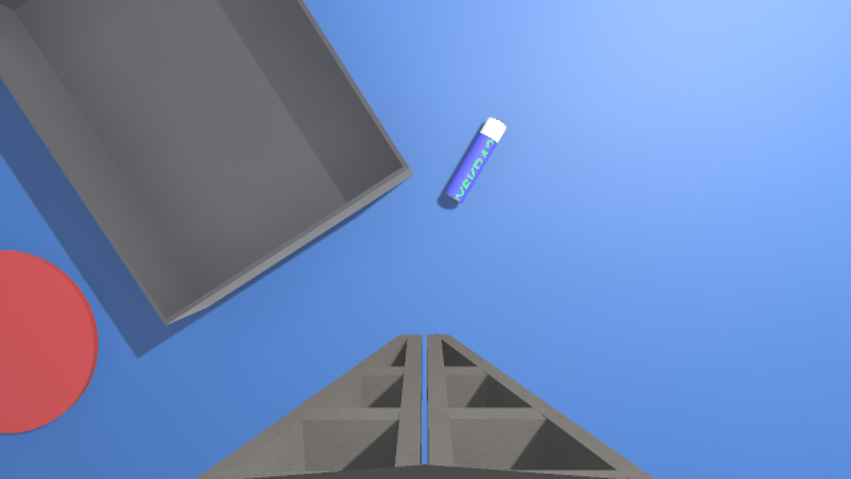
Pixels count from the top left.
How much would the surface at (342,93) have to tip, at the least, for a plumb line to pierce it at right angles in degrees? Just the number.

0

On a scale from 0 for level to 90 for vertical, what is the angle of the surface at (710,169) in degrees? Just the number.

0

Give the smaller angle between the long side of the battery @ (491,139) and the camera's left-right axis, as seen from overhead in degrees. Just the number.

60

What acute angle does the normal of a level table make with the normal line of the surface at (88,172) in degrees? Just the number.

90

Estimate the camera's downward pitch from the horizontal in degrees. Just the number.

87

